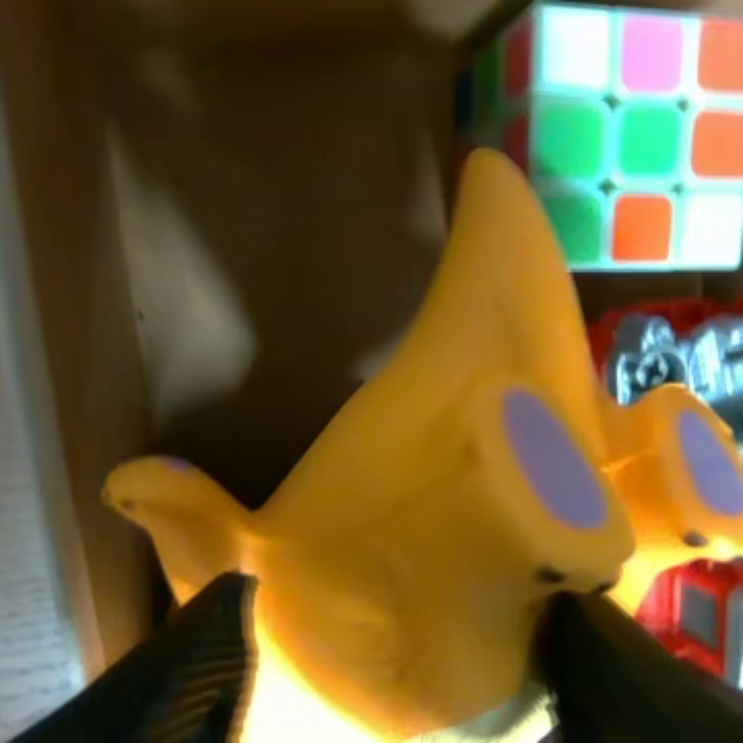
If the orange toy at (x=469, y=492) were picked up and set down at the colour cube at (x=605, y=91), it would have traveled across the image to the right.
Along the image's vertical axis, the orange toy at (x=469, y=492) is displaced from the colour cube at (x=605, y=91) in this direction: down.
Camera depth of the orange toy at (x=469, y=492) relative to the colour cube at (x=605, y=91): closer.
